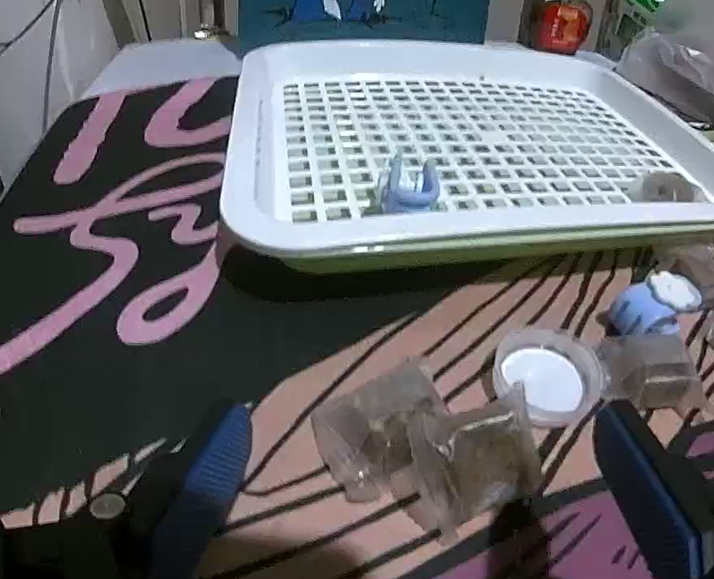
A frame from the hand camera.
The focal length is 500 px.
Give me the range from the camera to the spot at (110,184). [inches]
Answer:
roughly 10.6 inches
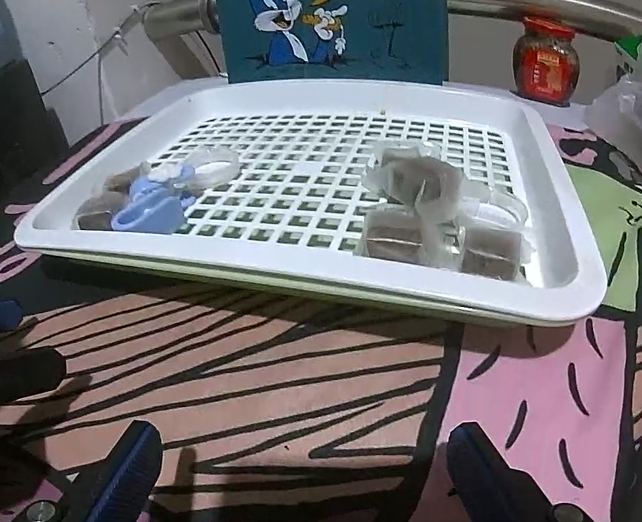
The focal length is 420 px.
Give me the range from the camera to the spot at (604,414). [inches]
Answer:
roughly 5.1 inches
